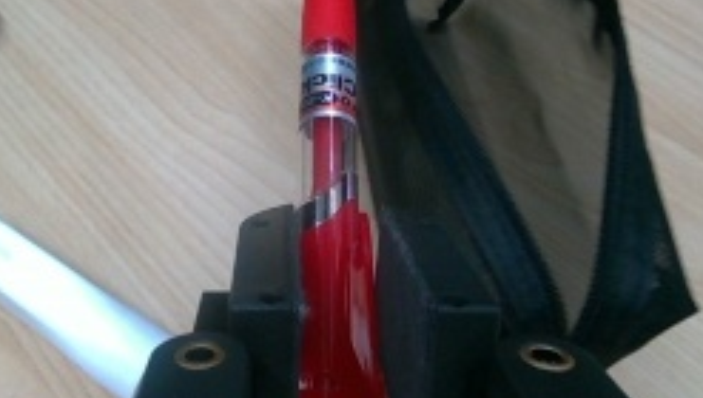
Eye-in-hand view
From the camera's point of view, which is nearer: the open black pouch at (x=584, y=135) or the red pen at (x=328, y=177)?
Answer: red pen
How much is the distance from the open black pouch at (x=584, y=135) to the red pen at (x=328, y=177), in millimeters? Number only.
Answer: 132
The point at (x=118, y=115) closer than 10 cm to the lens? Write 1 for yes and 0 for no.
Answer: 0
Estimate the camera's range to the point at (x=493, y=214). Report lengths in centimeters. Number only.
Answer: 15.8
